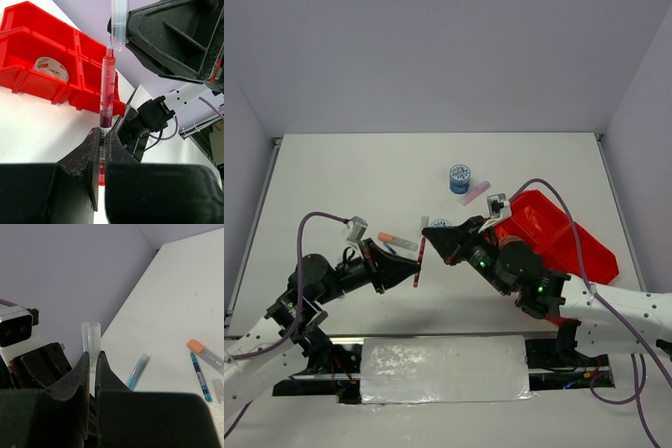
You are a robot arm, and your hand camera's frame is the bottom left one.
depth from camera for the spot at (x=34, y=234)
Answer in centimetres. 59.5 centimetres
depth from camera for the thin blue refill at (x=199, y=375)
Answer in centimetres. 39.4 centimetres
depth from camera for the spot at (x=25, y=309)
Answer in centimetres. 22.2 centimetres
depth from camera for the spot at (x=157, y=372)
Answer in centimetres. 47.5 centimetres
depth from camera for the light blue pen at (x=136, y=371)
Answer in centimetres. 50.7 centimetres
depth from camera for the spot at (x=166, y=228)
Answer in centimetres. 72.5 centimetres
